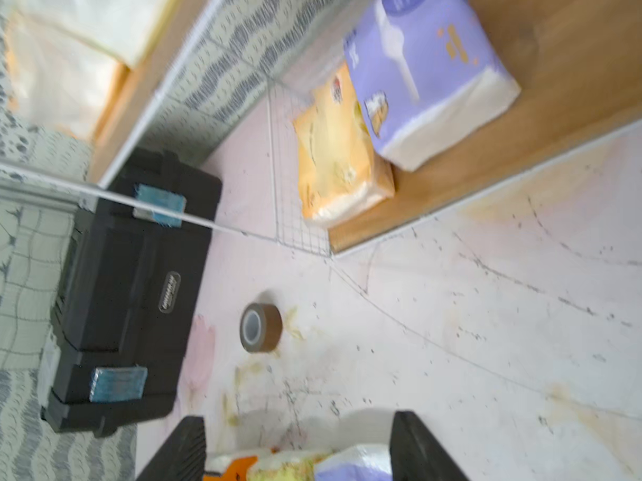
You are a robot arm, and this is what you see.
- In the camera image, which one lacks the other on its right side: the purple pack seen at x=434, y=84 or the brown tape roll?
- the purple pack
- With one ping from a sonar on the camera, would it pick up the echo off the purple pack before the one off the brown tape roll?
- yes
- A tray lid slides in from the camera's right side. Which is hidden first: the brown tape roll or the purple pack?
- the purple pack
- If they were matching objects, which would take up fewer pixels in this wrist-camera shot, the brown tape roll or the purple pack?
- the brown tape roll
